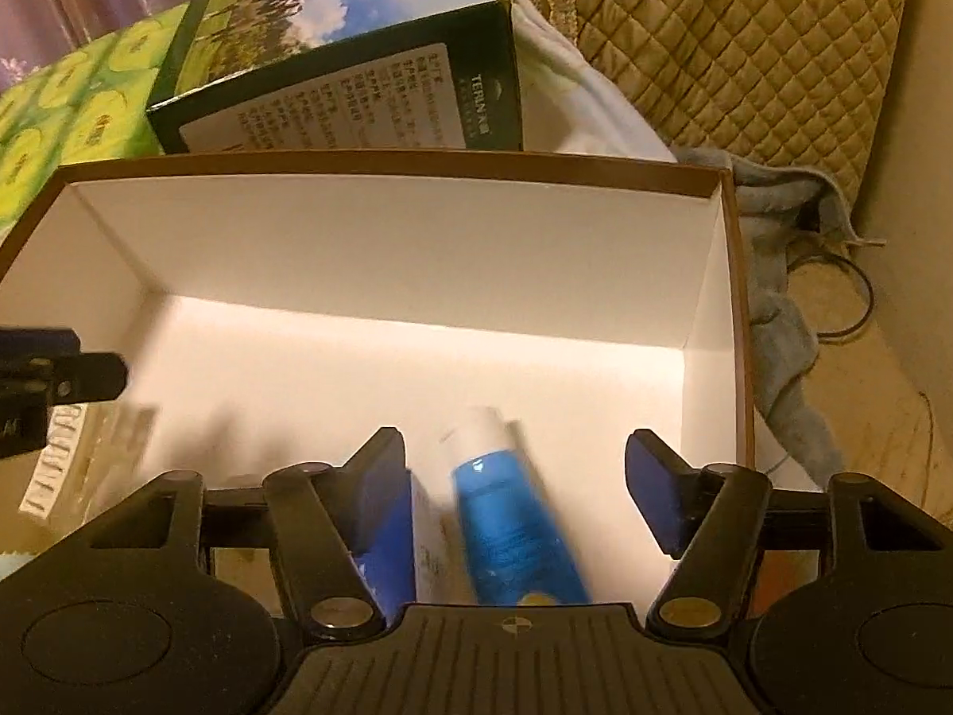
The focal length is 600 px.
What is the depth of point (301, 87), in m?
0.279
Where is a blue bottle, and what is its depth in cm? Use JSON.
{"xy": [518, 557], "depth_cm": 21.1}
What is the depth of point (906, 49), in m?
0.562
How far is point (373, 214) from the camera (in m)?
0.244
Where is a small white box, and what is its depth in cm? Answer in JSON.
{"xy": [293, 303], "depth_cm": 31.6}
